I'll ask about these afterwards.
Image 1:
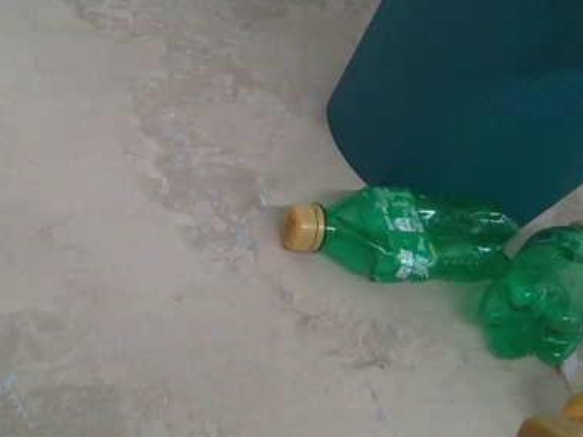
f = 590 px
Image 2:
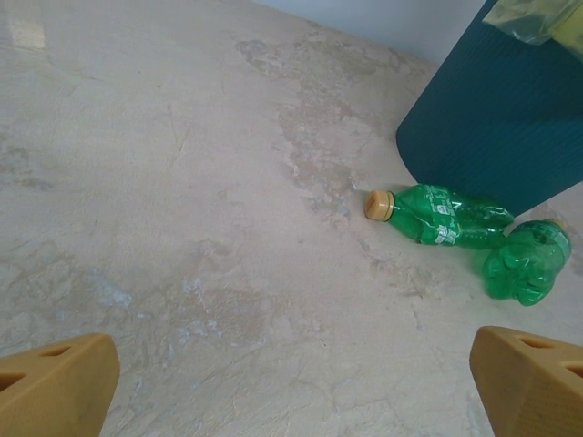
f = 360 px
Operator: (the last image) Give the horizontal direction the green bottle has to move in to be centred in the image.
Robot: left
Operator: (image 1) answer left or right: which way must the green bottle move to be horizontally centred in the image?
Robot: left
